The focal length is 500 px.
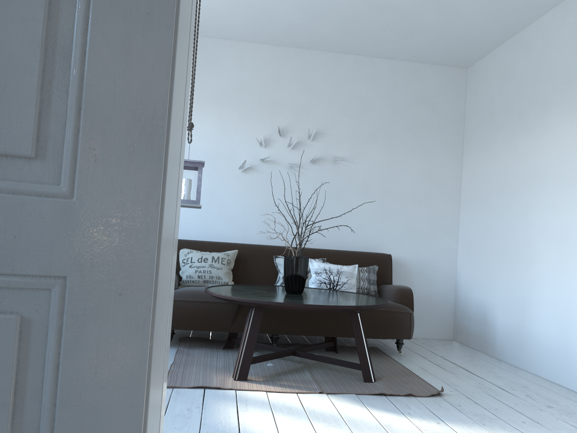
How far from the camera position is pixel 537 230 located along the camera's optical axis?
3.86 metres

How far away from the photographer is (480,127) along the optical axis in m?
4.85

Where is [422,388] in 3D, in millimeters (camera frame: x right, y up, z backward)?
(839, -1022, -3132)

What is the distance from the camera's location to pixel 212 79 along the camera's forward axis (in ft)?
15.9

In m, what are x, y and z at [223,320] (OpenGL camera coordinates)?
(-0.49, -0.72, -3.81)

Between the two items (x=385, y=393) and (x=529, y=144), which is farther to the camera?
(x=529, y=144)

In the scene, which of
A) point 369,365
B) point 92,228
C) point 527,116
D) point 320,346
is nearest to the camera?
point 92,228

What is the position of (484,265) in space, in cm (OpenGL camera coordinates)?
(180, -36, -460)

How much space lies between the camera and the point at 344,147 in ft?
16.4

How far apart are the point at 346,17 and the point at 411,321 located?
2612 mm

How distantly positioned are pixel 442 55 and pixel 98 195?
15.8 feet

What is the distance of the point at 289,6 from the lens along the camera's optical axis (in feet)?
13.5

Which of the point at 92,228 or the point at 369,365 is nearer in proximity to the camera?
the point at 92,228

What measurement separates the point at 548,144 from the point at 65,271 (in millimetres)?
3900

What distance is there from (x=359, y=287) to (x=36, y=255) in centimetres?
392

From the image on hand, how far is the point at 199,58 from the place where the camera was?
4839 millimetres

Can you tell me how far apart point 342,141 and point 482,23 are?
1.61 metres

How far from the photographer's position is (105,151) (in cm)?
75

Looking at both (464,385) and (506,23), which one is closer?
(464,385)

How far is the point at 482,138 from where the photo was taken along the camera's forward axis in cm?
479

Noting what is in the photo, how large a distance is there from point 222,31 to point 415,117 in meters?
2.09

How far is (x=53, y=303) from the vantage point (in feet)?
2.38

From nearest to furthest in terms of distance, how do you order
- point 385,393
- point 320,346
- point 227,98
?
1. point 385,393
2. point 320,346
3. point 227,98
